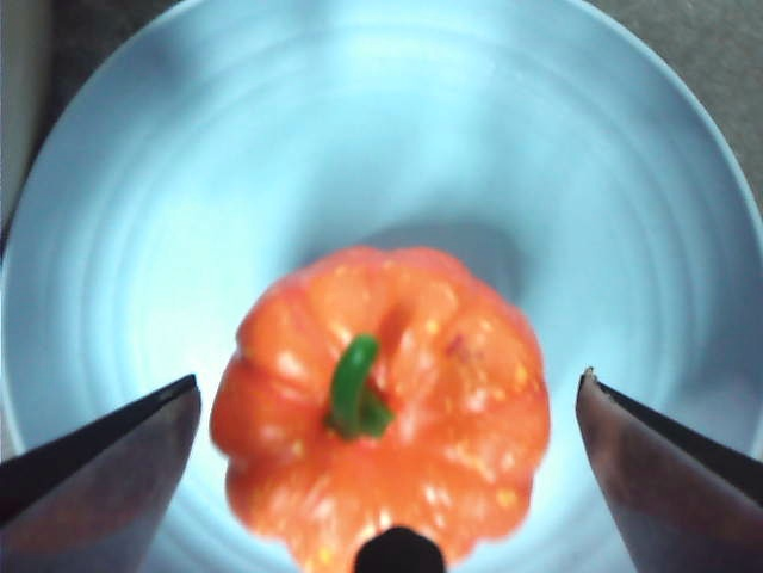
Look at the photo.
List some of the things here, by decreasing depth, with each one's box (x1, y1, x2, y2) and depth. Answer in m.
1. light blue plate: [4, 0, 763, 573], 0.158 m
2. orange pumpkin: [211, 247, 550, 573], 0.106 m

